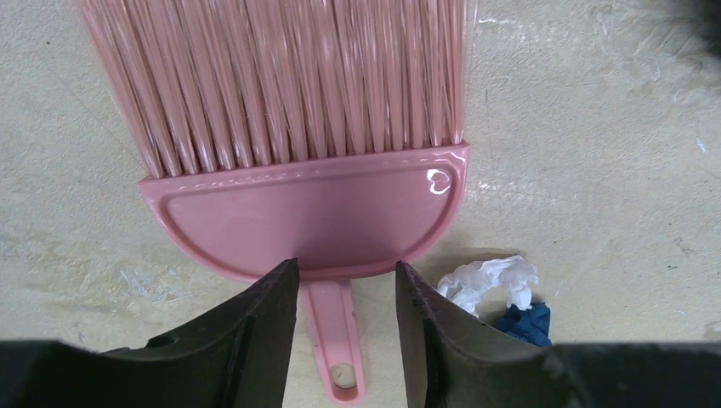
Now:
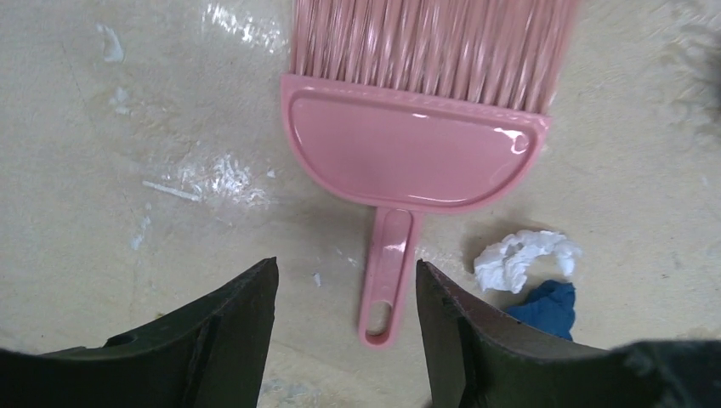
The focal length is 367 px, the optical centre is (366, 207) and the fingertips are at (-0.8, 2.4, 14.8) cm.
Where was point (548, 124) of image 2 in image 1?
[464, 153]
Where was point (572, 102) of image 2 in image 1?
[480, 105]
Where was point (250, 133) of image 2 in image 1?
[133, 241]
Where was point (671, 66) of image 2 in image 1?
[610, 17]
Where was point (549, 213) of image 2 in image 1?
[494, 236]
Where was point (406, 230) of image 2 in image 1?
[338, 297]
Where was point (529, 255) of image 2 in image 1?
[473, 295]
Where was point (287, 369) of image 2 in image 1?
out of view
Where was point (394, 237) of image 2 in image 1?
[326, 304]
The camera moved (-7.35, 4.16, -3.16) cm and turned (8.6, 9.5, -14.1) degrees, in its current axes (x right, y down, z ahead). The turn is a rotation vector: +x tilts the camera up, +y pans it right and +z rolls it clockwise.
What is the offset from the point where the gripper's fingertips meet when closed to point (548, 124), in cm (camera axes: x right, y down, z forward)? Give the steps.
Match in image 1: (464, 153)
Lens distortion: small
With the camera's turn undone = (464, 153) rotated by (-8.6, -9.5, 14.1) degrees = (404, 226)
Disparity in x = 404 - 548 = -144 px
Pixels from centre = 404 - 366 = 38 px
Depth = (focal length * move right - pixels from centre * move ahead) / disparity = (367 * (-7.35) - 38 * (-3.16)) / (-144) = (-2697.45 - (-120.08)) / (-144) = -2577.37 / (-144) = 17.9 cm
Right of the camera = (x - centre x) * depth / focal length = (548 - 366) * 17.9 / 367 = 8.9 cm
Down from the camera = (y - centre y) * depth / focal length = (124 - 207) * 17.9 / 367 = -4.0 cm
From the fingertips = (right, down, depth) - fingertips = (8.9, -4.0, 17.9) - (-0.8, 2.4, 14.8) = (9.7, -6.4, 3.1) cm
Between the fingers? no
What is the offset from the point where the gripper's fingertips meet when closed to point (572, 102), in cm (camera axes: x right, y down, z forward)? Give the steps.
Match in image 1: (480, 105)
Lens distortion: small
With the camera's turn undone = (480, 105) rotated by (-8.6, -9.5, 14.1) degrees = (428, 186)
Disparity in x = 428 - 572 = -144 px
Pixels from centre = 428 - 366 = 62 px
Depth = (focal length * move right - pixels from centre * move ahead) / disparity = (367 * (-7.35) - 62 * (-3.16)) / (-144) = (-2697.45 - (-195.92)) / (-144) = -2501.53 / (-144) = 17.4 cm
Right of the camera = (x - centre x) * depth / focal length = (572 - 366) * 17.4 / 367 = 9.8 cm
Down from the camera = (y - centre y) * depth / focal length = (102 - 207) * 17.4 / 367 = -5.0 cm
From the fingertips = (right, down, depth) - fingertips = (9.8, -5.0, 17.4) - (-0.8, 2.4, 14.8) = (10.6, -7.4, 2.6) cm
Between the fingers? no
